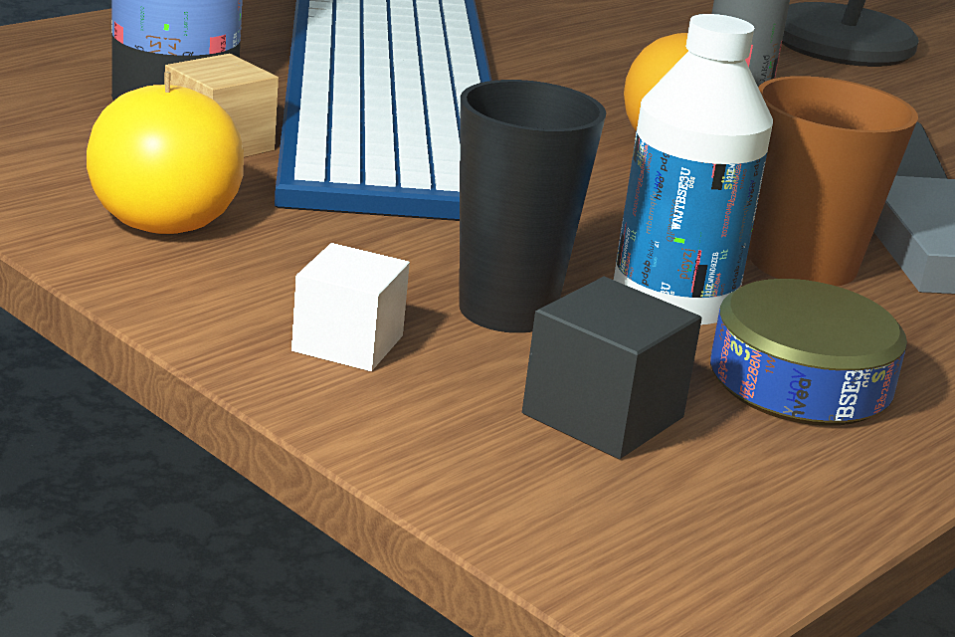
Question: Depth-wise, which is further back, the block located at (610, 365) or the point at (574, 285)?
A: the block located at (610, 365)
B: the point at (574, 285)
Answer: B

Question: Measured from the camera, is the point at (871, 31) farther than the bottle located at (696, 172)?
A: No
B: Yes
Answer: B

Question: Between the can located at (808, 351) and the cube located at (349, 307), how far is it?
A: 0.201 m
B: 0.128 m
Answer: A

